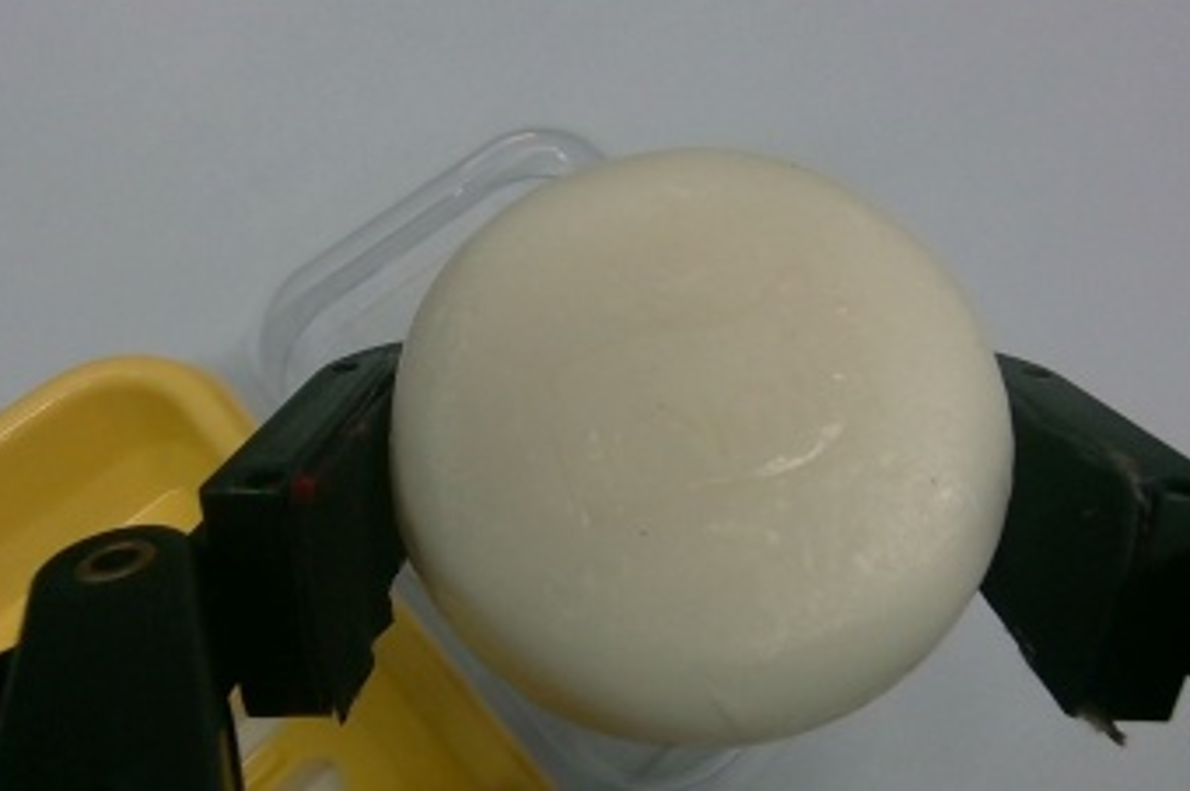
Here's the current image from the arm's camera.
The span of the round cream-white soap bar from edge to edge is 61 mm.
The camera sees the round cream-white soap bar at a depth of 72 mm.
